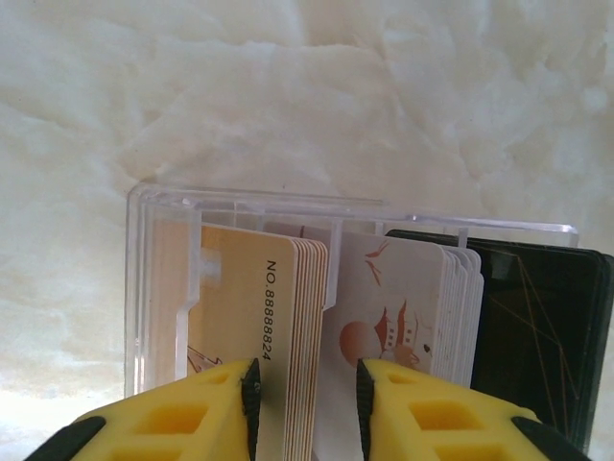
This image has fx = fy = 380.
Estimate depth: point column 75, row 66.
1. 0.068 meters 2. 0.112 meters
2. 0.112 meters
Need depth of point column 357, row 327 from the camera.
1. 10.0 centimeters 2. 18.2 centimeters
1. 10.0 centimeters
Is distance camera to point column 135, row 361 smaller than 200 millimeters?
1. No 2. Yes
2. Yes
